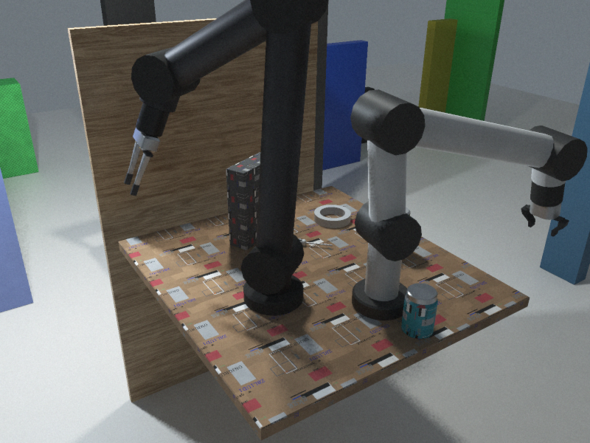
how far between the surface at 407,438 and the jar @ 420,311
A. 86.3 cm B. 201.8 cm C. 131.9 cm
A. 86.3 cm
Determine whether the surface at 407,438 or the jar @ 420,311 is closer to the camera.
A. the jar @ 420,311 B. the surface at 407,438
A. the jar @ 420,311
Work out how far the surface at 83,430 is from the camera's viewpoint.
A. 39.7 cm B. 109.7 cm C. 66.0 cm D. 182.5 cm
D. 182.5 cm
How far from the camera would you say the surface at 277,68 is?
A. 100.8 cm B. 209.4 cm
A. 100.8 cm
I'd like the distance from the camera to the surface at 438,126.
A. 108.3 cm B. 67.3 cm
A. 108.3 cm
